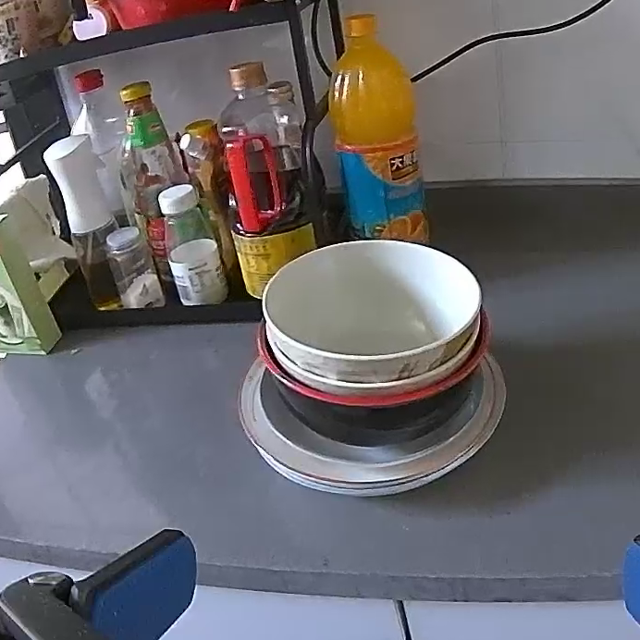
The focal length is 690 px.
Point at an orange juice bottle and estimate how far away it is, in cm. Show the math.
Location: (372, 105)
Edge pixels: (335, 134), (414, 125)
Size in the image = sqrt((414 - 335)**2 + (134 - 125)**2) = 80 px
Real size ~ 7.0 cm
Depth = focal length * real size / size in the image = 690 * 7.0 / 80 = 60.4 cm
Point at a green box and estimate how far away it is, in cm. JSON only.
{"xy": [7, 298], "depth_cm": 63.3}
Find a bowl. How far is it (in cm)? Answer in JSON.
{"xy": [356, 310], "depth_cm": 51.4}
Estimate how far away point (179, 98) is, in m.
0.691
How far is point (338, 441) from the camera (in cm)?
46.4
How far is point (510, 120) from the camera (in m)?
0.713
